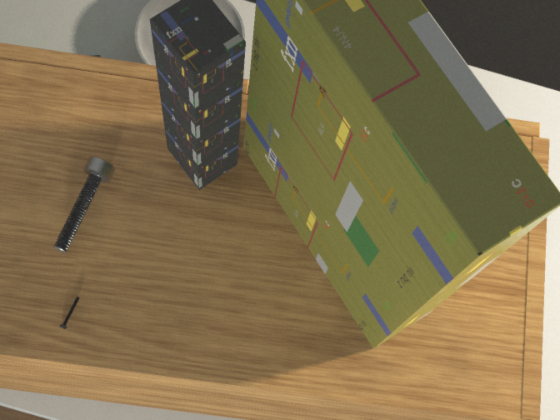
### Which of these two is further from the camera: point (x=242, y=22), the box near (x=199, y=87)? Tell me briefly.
point (x=242, y=22)

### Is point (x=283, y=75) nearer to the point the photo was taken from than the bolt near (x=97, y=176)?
yep

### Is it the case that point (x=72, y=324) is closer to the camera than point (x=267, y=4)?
nope

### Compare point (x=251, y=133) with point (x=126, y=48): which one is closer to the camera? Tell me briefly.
Point (x=251, y=133) is nearer the lens.

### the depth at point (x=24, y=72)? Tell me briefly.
Around 748mm.

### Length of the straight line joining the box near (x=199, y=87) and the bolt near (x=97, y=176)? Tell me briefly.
My estimate is 196mm.

